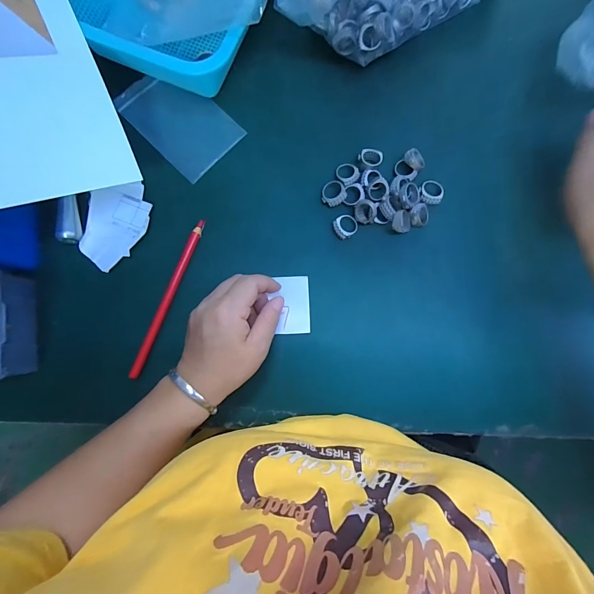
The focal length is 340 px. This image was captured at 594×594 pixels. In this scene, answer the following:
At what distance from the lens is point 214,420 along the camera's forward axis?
0.324 meters

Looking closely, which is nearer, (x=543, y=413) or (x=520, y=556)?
(x=520, y=556)

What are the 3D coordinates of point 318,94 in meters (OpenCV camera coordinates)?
(0.024, -0.220, 0.366)

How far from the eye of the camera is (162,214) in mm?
340

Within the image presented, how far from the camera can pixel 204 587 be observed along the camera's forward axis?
0.419 feet

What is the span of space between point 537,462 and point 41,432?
151.4 centimetres

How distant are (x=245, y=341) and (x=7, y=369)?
0.198 m

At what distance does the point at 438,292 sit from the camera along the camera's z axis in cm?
34.4

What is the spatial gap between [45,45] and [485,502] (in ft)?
1.485

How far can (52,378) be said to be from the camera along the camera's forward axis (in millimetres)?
318

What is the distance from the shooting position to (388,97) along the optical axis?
0.367 m

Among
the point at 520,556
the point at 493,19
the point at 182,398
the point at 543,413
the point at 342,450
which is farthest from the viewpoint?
the point at 493,19

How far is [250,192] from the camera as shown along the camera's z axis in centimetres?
35.2

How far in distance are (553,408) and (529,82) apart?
35.0 centimetres

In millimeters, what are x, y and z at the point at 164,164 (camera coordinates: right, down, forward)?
(-137, -137, 347)

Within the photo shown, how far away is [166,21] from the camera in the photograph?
0.346m

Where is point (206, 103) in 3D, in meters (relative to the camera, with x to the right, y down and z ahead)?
(-0.096, -0.205, 0.357)

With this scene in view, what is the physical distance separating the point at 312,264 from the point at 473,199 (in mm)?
180

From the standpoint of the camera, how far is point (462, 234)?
1.132 feet

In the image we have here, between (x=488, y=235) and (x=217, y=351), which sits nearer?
(x=217, y=351)

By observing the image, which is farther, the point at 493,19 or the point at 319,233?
the point at 493,19

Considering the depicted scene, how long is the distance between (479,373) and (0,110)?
49.4 cm

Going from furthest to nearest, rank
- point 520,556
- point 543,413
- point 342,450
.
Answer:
point 543,413 > point 342,450 > point 520,556
